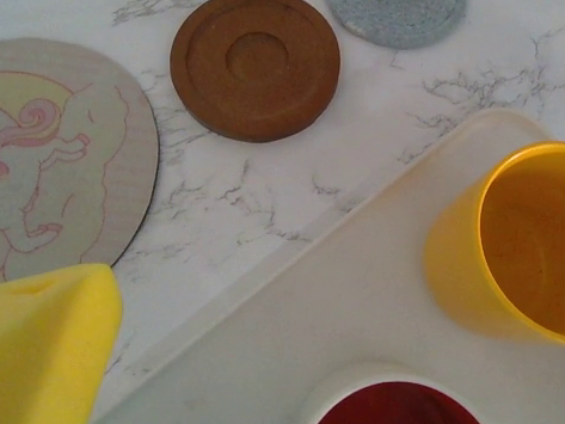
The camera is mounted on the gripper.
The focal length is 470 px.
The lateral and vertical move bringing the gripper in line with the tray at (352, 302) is 0.1 centimetres to the left and 13.1 centimetres down.
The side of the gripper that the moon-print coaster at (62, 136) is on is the left.
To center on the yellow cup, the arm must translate right.
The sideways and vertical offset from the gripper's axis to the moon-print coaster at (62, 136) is 17.8 centimetres to the left and 6.1 centimetres down.
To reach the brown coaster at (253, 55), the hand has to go left.
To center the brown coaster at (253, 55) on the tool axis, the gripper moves 6.8 centimetres to the left and 2.7 centimetres down.
